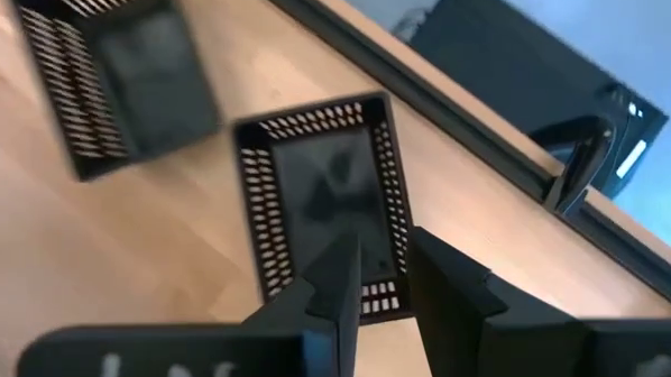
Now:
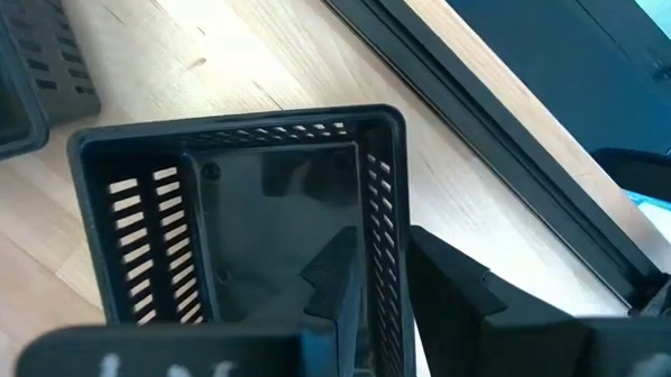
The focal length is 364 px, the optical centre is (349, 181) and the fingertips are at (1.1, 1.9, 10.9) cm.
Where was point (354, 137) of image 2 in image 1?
[365, 120]
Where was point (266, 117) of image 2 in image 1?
[311, 103]
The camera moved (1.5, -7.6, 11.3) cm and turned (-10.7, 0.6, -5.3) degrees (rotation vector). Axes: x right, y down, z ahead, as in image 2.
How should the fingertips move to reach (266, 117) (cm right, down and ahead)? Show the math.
Match in image 1: (311, 103)
Lens distortion: small
With the camera's turn undone = (311, 103) rotated by (10.7, -0.6, 5.3) degrees = (316, 24)
Shift in y = 24 - 117 = -93 px
Pixels from centre = 24 - 181 = -157 px
Depth = (focal length × move down - pixels from centre × move ahead) / shift = (364 × (-7.6) - (-157) × 11.3) / (-93) = (-2766.4 - (-1774.1)) / (-93) = -992.3 / (-93) = 10.7 cm
Right of the camera = (x - centre x) × depth / focal length = (266 - 349) × 10.7 / 364 = -2.4 cm
Down from the camera = (y - centre y) × depth / focal length = (117 - 181) × 10.7 / 364 = -1.9 cm
Offset = (right, down, depth) - fingertips = (-2.4, -1.9, 10.7) - (1.1, 1.9, 10.9) = (-3.5, -3.8, -0.2) cm
Would the fingertips close on that exact spot? no
